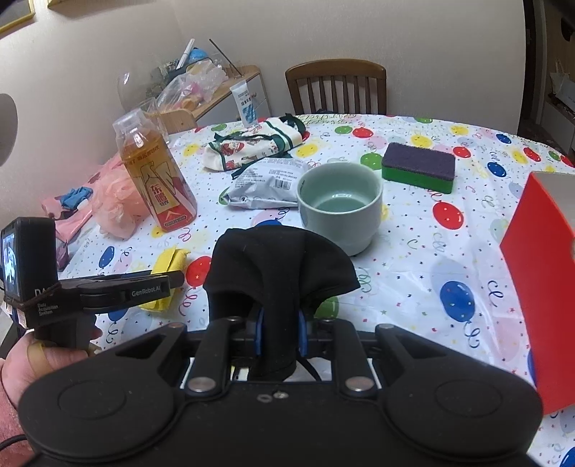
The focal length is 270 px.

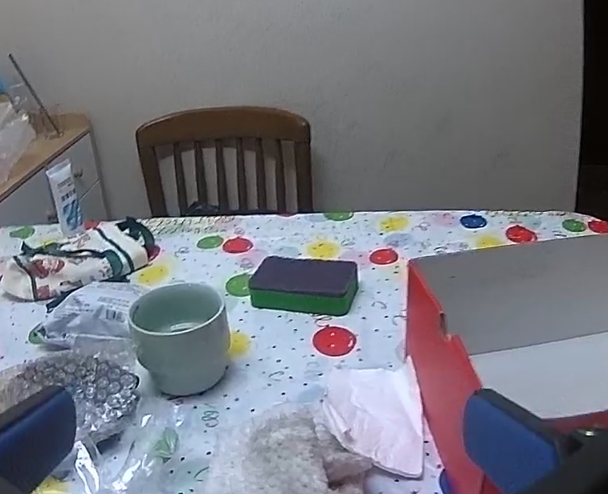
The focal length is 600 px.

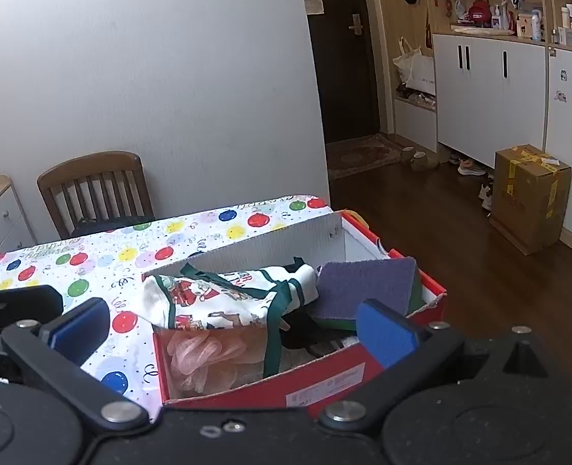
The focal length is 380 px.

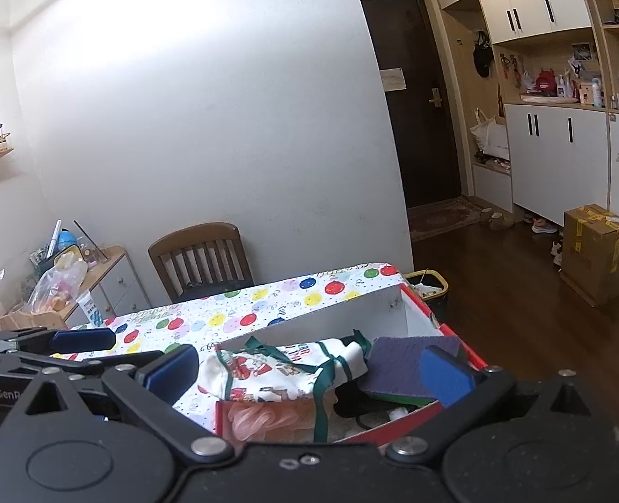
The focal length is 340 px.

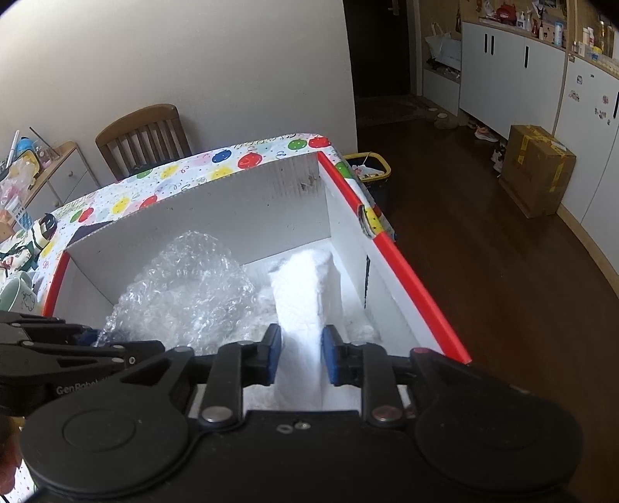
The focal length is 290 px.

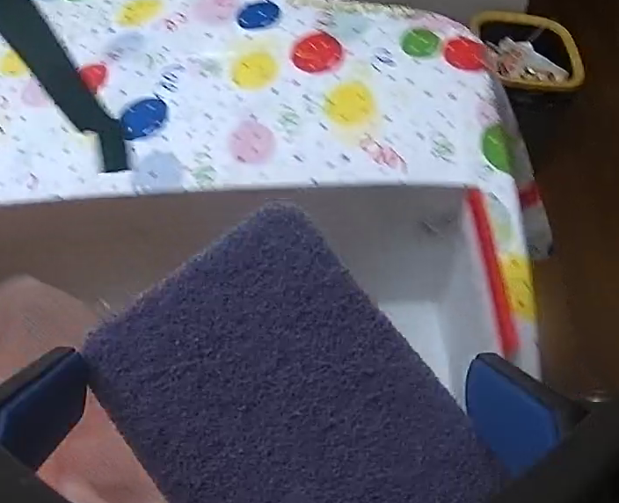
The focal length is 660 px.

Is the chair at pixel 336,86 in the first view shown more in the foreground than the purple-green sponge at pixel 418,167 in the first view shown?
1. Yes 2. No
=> 2
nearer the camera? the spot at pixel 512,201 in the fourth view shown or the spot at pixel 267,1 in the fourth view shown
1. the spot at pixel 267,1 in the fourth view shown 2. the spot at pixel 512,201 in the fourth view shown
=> 1
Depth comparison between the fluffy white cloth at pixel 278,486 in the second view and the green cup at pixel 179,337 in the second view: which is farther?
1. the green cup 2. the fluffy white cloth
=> 1
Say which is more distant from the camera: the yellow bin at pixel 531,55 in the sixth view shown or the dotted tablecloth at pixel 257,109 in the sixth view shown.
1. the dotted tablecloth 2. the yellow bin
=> 2
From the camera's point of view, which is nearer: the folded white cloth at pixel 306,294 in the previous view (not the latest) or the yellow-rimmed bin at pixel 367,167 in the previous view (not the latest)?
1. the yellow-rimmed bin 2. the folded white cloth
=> 2
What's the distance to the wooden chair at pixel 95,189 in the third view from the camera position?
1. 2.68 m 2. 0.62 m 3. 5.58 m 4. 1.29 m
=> 4
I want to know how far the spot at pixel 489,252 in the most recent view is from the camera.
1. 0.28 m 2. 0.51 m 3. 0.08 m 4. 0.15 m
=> 1
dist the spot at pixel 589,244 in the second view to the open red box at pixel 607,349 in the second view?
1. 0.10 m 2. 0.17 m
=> 1
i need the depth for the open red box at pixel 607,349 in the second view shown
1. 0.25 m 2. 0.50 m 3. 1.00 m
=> 2
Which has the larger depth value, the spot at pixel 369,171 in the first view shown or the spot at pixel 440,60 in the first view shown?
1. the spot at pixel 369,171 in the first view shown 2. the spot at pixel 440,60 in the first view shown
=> 2
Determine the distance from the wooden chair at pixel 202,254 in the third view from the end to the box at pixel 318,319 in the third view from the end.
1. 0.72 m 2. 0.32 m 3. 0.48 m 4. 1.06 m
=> 4
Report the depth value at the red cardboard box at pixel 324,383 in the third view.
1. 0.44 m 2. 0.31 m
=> 2
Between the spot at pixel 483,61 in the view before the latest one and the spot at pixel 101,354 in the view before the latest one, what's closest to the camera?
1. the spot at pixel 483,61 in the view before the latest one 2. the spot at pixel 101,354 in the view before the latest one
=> 2
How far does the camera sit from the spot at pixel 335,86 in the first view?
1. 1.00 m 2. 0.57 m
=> 1
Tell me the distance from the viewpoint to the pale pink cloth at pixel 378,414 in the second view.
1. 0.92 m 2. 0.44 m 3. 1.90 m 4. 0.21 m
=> 2
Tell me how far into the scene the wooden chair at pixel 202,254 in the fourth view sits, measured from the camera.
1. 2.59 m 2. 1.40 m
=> 2
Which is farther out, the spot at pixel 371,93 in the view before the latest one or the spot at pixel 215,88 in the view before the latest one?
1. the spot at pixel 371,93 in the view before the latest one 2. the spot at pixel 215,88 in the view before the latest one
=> 1
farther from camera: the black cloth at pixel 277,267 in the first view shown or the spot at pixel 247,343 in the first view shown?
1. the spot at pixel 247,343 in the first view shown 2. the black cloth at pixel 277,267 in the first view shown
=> 2
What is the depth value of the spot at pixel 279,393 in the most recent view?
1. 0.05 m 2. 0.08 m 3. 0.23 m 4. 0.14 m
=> 4
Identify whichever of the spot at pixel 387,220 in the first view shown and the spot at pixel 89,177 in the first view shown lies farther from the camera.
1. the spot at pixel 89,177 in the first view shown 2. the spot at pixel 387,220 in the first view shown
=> 1
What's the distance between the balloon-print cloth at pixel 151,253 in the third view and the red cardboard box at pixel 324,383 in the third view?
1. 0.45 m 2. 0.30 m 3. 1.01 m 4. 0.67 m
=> 1
